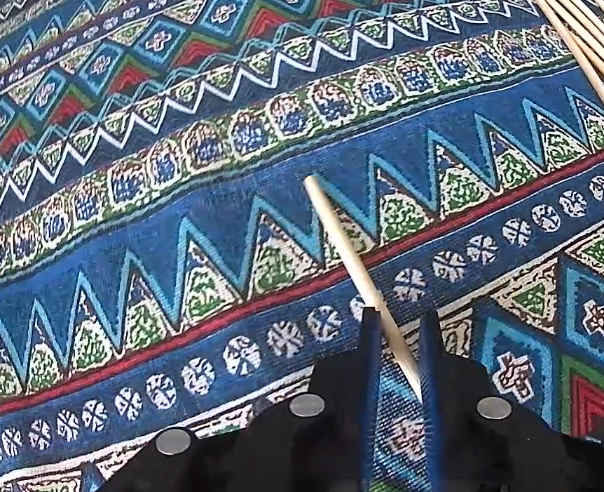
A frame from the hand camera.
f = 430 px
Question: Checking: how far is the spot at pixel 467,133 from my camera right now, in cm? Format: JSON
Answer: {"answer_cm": 15.6}

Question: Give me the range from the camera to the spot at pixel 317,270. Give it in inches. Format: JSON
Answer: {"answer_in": 5.6}

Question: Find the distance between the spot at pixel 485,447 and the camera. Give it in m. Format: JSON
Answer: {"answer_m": 0.067}

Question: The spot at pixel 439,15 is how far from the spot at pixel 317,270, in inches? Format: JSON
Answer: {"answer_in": 5.7}

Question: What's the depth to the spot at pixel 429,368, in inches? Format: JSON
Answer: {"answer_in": 3.6}

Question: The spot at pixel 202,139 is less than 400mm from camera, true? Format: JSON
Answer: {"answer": true}

